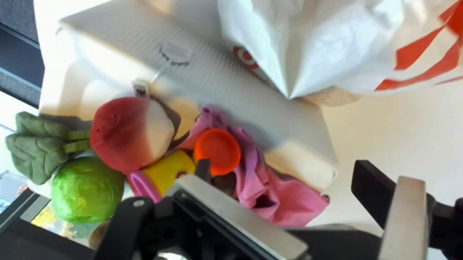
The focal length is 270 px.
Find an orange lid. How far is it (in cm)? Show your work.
Pixel: (216, 146)
Edge pixels: (200, 135), (235, 167)
Size in pixels = sqrt((235 - 200)**2 + (167 - 135)**2) = 47 px
Real size ~ 5.2 cm
Depth = focal length * real size / size in pixels = 270 * 5.2 / 47 = 29.9 cm
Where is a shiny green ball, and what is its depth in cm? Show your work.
Pixel: (87, 185)
Edge pixels: (87, 157), (87, 222)
Size in pixels = 222 - 157 = 65 px
Real size ~ 7.5 cm
Depth = focal length * real size / size in pixels = 270 * 7.5 / 65 = 31.2 cm
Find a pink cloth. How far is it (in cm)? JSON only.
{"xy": [285, 201], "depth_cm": 33.5}
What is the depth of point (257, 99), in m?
0.338
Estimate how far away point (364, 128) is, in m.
0.462
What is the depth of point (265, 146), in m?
0.313
